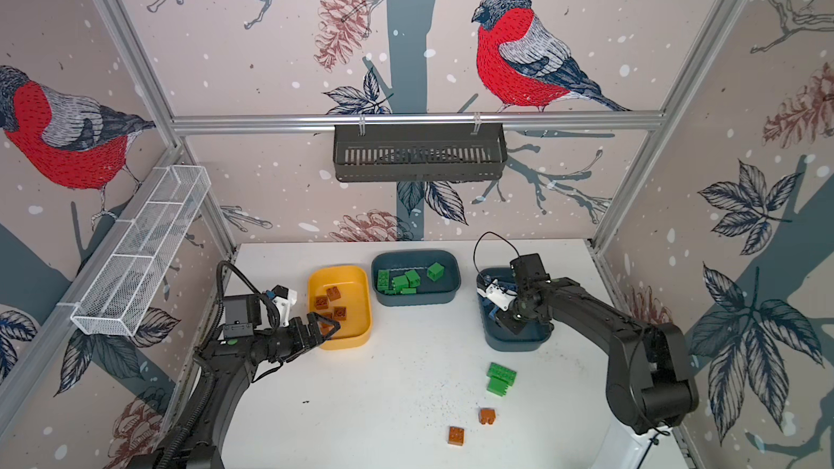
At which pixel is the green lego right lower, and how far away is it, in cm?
(496, 386), 92.6 cm
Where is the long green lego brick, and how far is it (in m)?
(383, 275), 1.144 m
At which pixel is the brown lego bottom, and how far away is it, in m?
(456, 435), 0.840 m
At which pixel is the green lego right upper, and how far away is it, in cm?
(500, 372), 94.2 cm
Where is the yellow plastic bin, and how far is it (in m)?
(342, 293), 1.109 m
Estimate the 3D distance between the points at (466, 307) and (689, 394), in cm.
61.9
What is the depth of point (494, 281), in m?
0.91
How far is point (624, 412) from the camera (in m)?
0.53
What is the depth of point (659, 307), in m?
0.99
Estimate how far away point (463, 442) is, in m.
0.83
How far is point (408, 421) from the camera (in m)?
0.88
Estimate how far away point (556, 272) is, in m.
1.18
